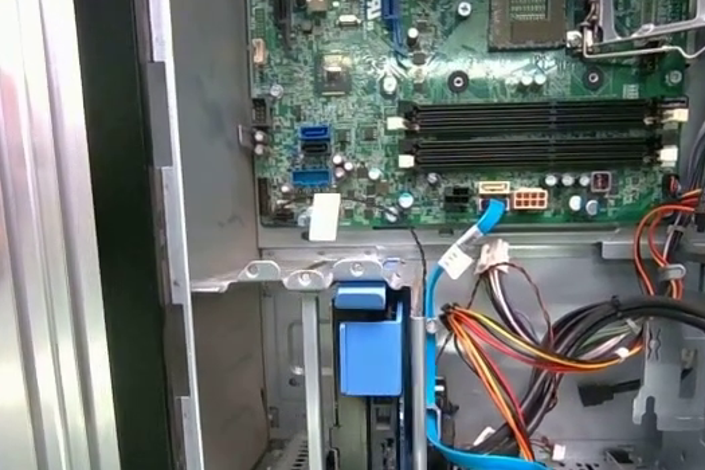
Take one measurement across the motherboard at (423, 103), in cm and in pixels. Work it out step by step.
Actual size ≈ 23.6 cm
Endpoints: (253, 103), (684, 103)
Size in pixels = 684 - 253 = 431 px
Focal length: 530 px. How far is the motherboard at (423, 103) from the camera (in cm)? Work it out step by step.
Depth = focal length · actual size / size in pixels = 530 · 23.6 / 431 = 29.0 cm
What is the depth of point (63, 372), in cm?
36.5
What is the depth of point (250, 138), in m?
0.307
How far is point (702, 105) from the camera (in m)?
0.299
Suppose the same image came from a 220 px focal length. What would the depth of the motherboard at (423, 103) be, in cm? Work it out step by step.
Depth = focal length · actual size / size in pixels = 220 · 23.6 / 431 = 12.0 cm
